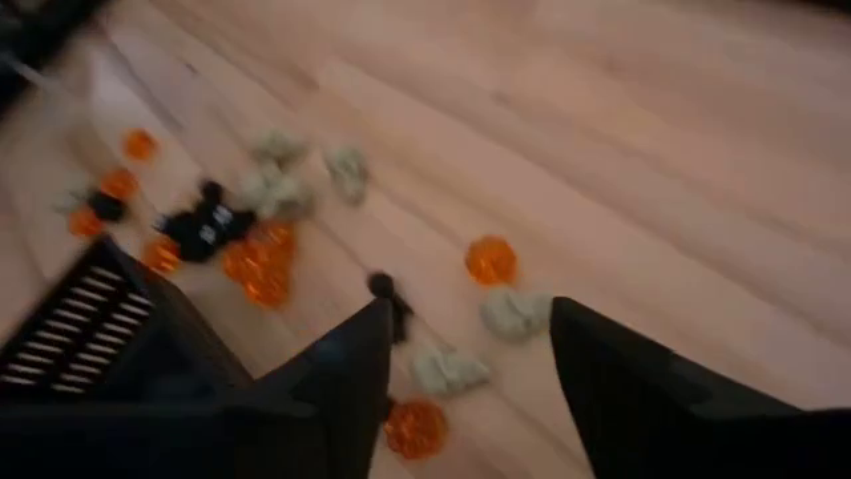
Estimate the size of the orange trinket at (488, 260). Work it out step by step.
Physical span: about 2.4 cm
Endpoints: (466, 260), (516, 260)
Span in the image = 516 - 466 = 50 px
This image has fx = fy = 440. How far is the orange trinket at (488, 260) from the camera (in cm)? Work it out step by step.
Distance from the camera = focal length * physical span / span in the image = 440 * 2.4 / 50 = 21.1 cm
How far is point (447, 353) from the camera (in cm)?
19.4
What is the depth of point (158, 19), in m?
0.41
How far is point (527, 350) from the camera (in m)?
0.18
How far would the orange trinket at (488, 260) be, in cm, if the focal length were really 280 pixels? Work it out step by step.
Distance from the camera = focal length * physical span / span in the image = 280 * 2.4 / 50 = 13.4 cm
